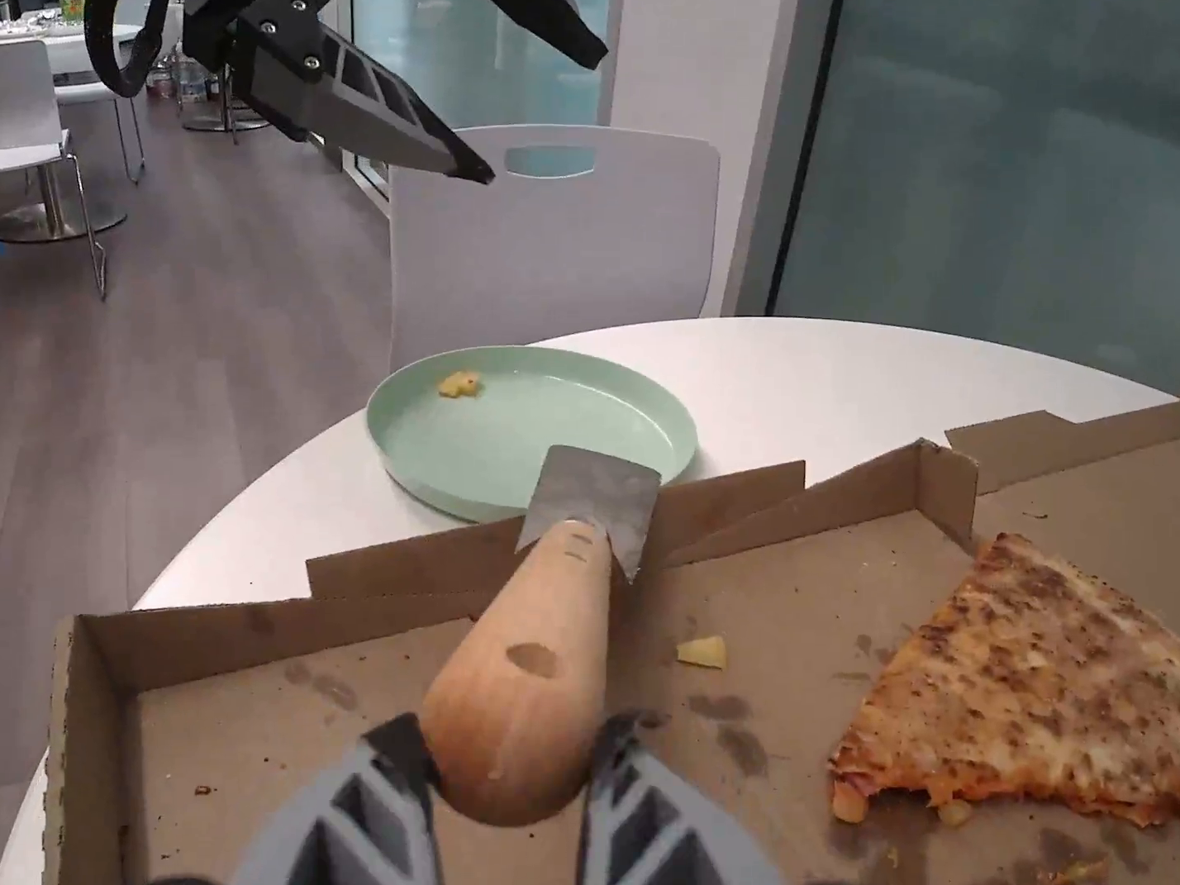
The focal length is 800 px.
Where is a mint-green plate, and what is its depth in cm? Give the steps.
Position in the image: (466, 454)
Edges: (381, 455), (669, 393)
Span in pixels = √((669 − 381)² + (455 − 393)²) = 295 px
Real span ≈ 17.8 cm
Depth = focal length × real span ÷ span in pixels = 800 × 17.8 ÷ 295 = 48.3 cm
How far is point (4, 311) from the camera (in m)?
2.475
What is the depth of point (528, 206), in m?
1.010
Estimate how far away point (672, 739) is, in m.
0.294
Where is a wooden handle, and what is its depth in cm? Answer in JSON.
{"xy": [510, 716], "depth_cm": 10.3}
